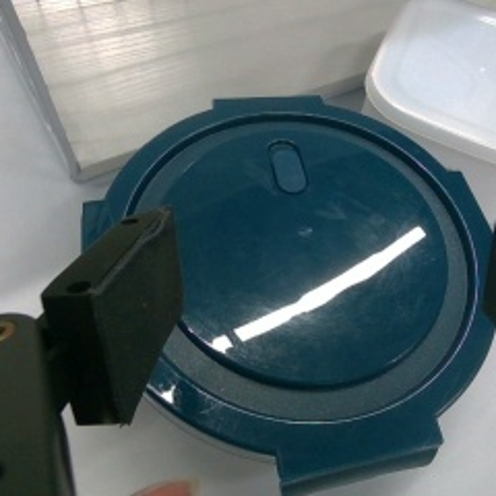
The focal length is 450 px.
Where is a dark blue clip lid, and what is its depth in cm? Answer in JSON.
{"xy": [300, 311], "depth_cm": 14.9}
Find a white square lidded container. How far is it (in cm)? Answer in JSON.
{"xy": [486, 79], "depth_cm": 24.0}
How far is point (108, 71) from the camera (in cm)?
27.3
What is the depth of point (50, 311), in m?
0.07
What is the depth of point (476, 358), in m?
0.15
